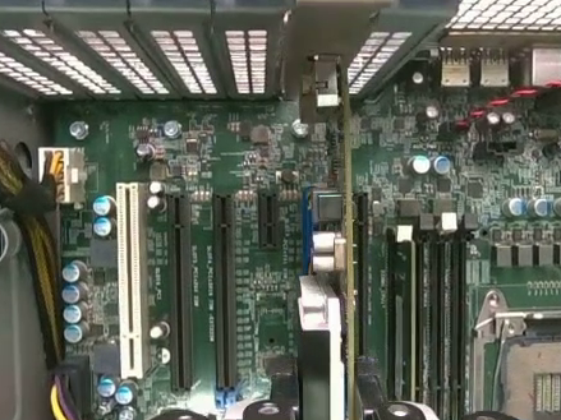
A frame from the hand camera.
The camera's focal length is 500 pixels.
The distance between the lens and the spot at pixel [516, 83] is 22.4 centimeters.
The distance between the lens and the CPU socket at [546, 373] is 23.9 centimeters.
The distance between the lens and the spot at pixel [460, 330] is 23.5 centimeters.
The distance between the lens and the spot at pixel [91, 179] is 23.2 centimeters.
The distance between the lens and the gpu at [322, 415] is 12.9 centimeters.
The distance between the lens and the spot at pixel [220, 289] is 23.3 centimeters.
